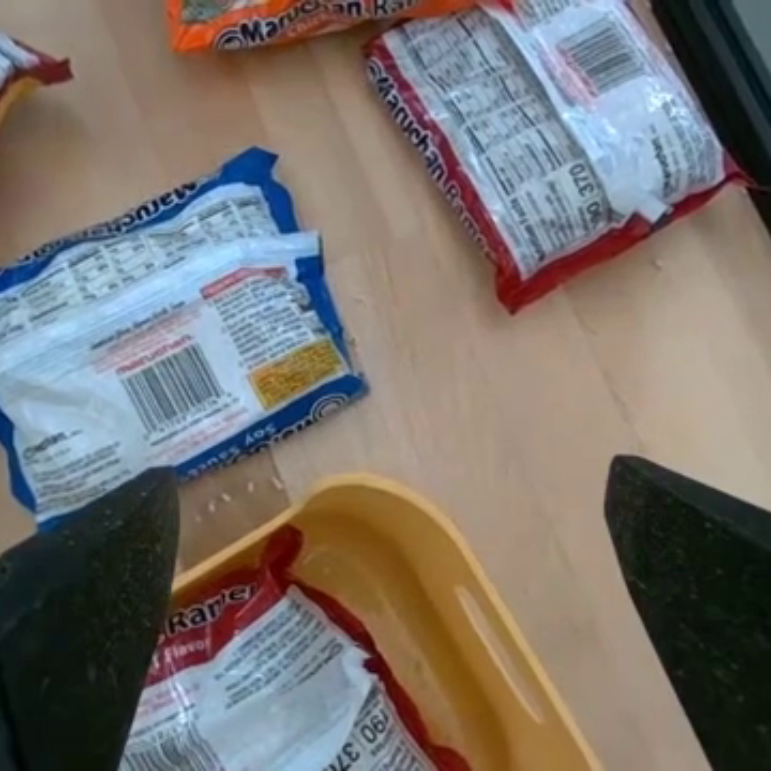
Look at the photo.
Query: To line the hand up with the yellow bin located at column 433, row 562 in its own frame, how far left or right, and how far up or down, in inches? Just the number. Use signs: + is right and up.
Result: 1.0, -3.0
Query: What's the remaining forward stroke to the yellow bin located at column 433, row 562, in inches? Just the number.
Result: 3.7
